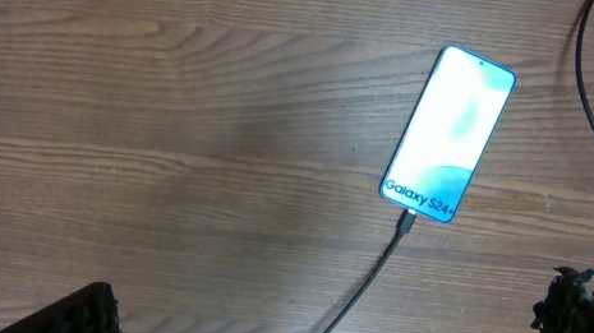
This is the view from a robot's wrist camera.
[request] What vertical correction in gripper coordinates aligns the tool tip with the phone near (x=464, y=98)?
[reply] 0.048 metres down
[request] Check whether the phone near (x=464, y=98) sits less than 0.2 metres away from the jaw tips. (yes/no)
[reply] no
